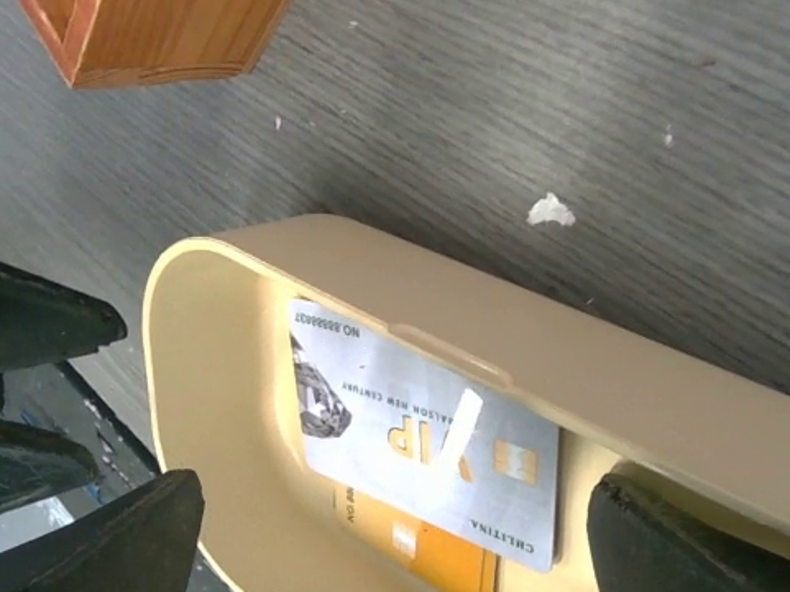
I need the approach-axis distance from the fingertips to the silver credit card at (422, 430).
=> 1.0 inches in the pointing direction.
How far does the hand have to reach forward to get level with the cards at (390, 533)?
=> About 0.8 inches, forward only.
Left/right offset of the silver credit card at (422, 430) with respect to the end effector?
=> I'd say 0.3 inches right.
